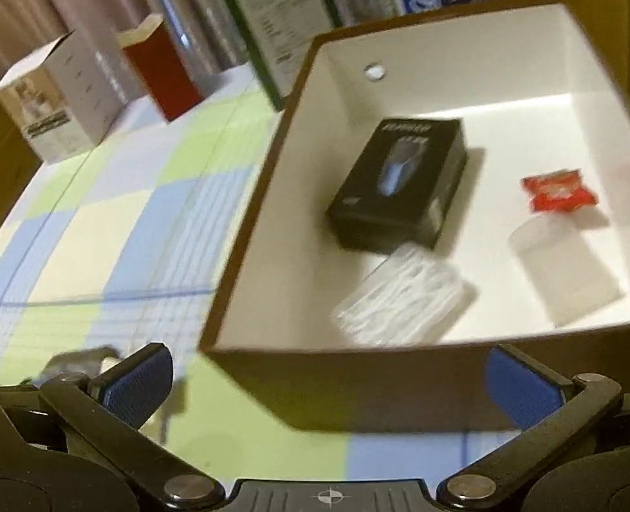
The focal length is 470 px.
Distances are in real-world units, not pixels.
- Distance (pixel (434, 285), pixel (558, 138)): 20.6 centimeters.
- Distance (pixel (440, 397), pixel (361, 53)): 34.6 centimeters.
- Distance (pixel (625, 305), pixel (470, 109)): 27.0 centimeters.
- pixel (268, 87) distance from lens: 57.5 centimeters.
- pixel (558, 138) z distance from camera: 39.9 centimeters.
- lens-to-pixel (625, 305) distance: 27.8 centimeters.
